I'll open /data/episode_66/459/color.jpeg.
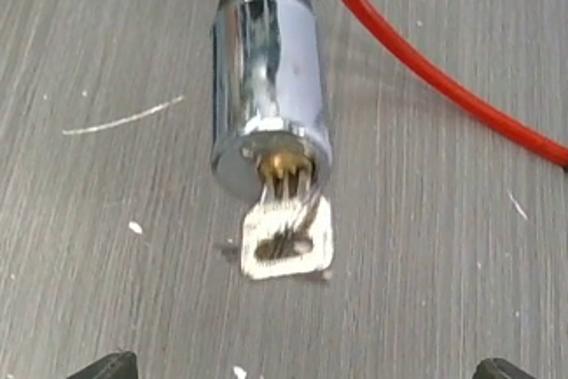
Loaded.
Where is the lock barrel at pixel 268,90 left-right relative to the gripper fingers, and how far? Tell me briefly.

That's 0.7 cm left.

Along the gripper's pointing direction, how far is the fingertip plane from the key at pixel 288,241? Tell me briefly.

Approx. 0.7 cm.

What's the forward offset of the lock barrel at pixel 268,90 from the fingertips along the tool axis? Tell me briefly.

That'd be 3.2 cm.

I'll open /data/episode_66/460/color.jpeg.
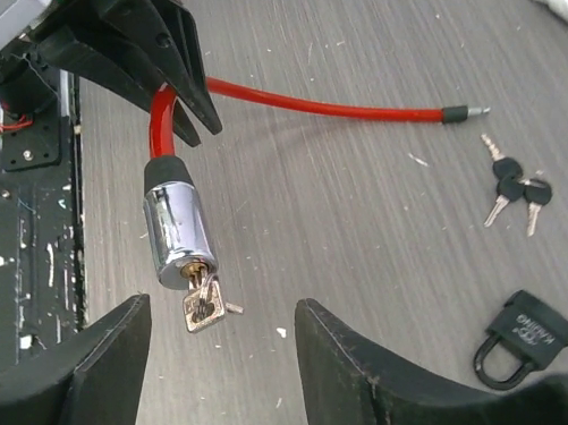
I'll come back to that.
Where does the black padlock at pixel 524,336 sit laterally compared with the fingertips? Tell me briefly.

It's 25.9 cm right.

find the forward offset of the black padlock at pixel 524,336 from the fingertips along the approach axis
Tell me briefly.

It's 10.8 cm.

